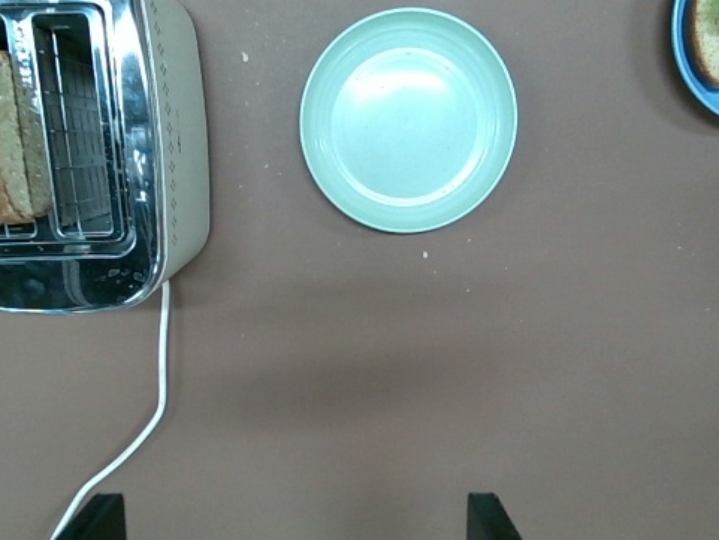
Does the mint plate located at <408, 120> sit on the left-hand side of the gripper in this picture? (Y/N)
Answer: N.
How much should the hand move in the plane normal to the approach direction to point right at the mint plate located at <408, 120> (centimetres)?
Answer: The gripper should go 8 cm right and 18 cm up.
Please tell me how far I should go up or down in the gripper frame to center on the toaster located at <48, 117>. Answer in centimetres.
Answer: The up/down offset of the toaster located at <48, 117> from the tool axis, in the end effector's frame, is 15 cm up.
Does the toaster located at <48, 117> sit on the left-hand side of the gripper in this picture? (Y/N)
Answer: Y.
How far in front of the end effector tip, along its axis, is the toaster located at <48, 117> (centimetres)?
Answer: About 23 cm, forward only.
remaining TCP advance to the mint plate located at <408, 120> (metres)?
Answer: 0.39 m in the pointing direction.
